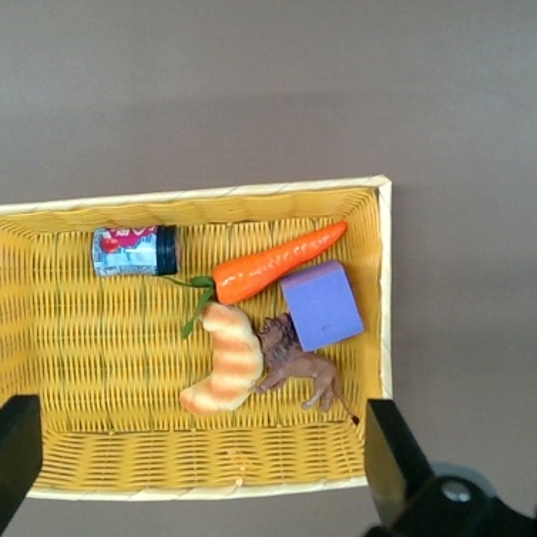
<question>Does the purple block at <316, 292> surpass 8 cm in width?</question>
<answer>nope</answer>
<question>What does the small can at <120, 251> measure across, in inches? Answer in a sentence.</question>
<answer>To grasp the small can at <120, 251>, the gripper must open about 1.6 in.</answer>
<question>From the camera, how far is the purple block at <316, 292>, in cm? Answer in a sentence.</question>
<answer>The camera is separated from the purple block at <316, 292> by 50.3 cm.</answer>
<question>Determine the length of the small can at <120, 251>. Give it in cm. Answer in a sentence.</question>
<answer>Tip to tip, the small can at <120, 251> measures about 7.9 cm.</answer>
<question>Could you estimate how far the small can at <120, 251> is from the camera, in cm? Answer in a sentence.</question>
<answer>The z-distance from the camera to the small can at <120, 251> is 51.4 cm.</answer>
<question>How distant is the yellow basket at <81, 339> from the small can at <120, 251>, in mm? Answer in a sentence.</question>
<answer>Taking depth into account, the small can at <120, 251> and the yellow basket at <81, 339> are 123 mm apart.</answer>
